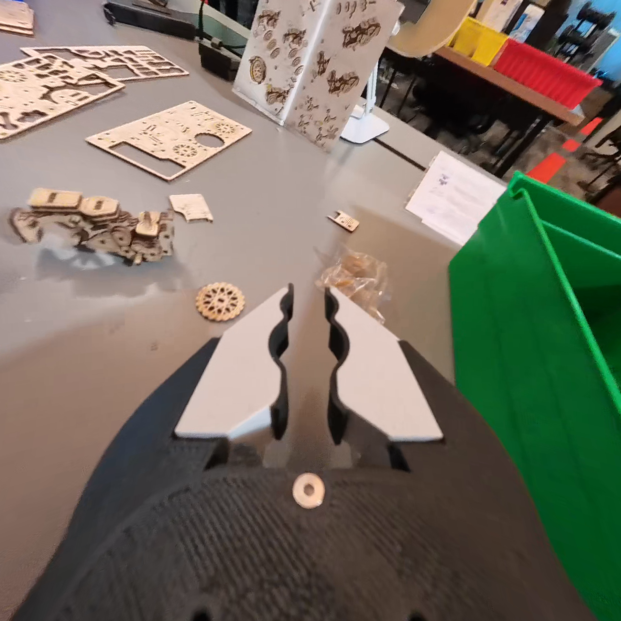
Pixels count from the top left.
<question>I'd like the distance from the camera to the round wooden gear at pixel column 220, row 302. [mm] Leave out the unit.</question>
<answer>191</answer>
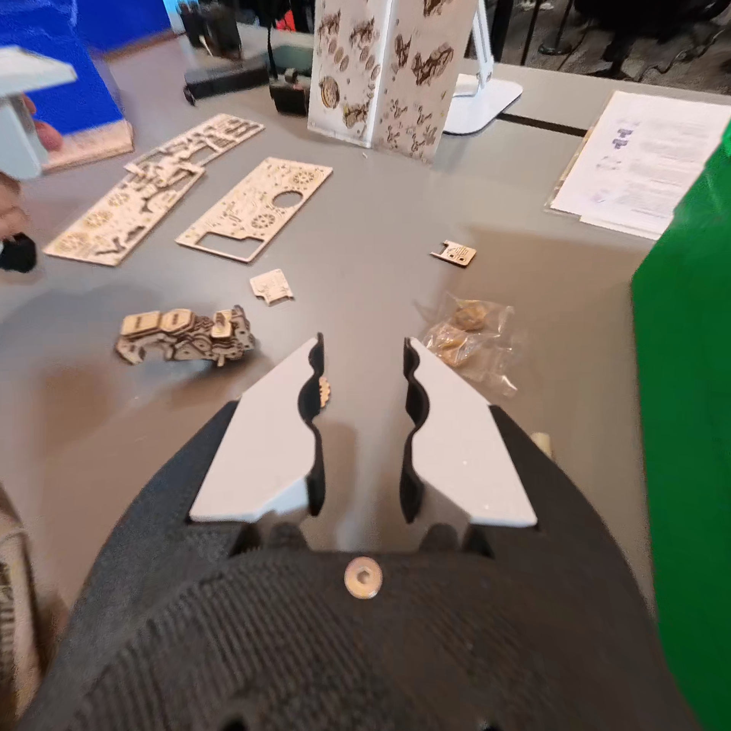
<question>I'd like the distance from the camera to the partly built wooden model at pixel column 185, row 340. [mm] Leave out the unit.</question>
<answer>199</answer>
